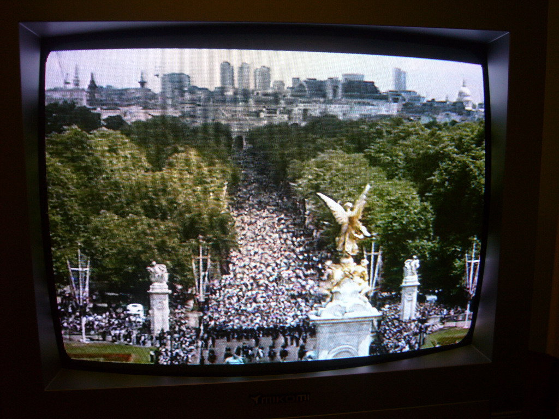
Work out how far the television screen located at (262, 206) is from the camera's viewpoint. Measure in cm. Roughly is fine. 35
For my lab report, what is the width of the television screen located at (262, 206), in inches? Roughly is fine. 13
